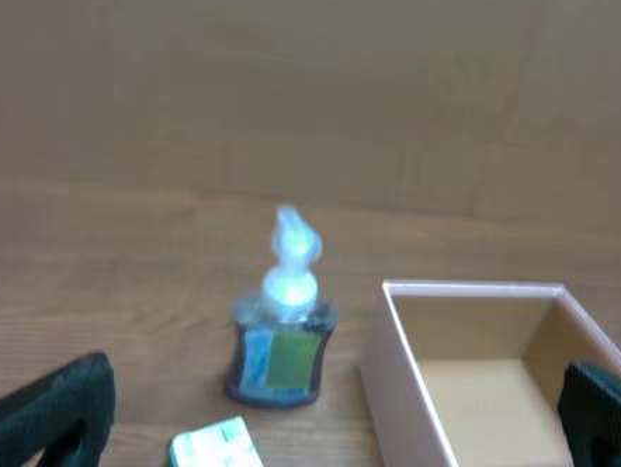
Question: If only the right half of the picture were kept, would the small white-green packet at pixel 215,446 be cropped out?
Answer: yes

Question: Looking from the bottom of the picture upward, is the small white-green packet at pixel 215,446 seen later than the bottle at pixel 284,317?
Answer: no

